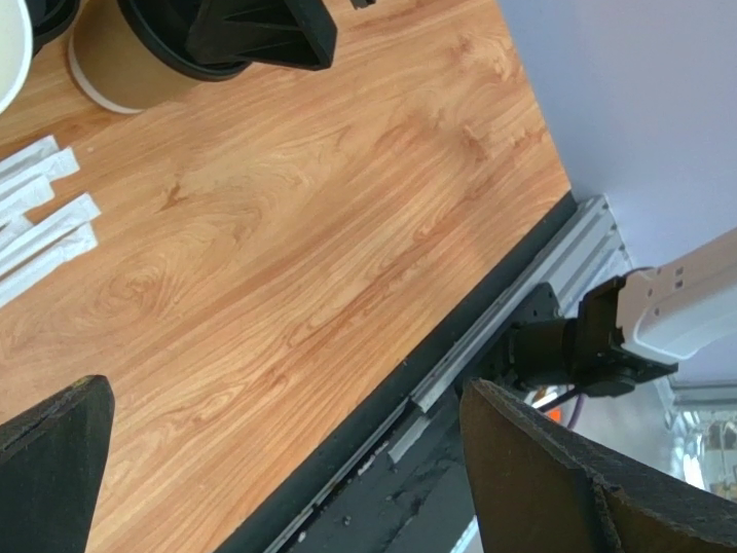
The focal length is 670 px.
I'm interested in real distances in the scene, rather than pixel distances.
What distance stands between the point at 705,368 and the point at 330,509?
2.101 feet

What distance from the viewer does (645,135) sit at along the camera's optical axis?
821mm

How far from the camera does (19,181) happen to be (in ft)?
1.15

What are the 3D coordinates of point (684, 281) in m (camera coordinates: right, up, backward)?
(0.223, -0.004, -0.506)

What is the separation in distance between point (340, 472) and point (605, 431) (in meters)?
0.41

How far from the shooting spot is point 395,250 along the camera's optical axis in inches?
22.86

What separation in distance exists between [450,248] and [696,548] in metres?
0.57

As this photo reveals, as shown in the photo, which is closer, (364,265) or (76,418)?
(76,418)

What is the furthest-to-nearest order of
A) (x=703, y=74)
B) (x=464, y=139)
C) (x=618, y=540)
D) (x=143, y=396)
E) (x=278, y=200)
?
(x=703, y=74)
(x=464, y=139)
(x=278, y=200)
(x=143, y=396)
(x=618, y=540)

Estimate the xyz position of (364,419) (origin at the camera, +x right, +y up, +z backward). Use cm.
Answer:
(-0.5, -11.3, -52.4)

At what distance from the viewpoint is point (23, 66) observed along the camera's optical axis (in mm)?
226

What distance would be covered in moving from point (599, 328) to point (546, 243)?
8.57 inches

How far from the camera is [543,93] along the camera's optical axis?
2.768 ft

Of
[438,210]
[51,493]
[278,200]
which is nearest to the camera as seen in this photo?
[51,493]

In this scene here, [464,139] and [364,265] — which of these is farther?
[464,139]

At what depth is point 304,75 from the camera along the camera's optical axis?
21.08 inches

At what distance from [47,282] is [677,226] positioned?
75.7 cm

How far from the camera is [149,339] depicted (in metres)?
0.40

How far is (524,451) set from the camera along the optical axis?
4.43 inches

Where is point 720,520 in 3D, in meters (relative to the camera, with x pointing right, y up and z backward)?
(0.040, -0.028, -0.079)

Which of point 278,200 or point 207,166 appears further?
point 278,200

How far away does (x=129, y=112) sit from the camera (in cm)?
40.3

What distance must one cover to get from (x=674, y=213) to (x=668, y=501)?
846mm
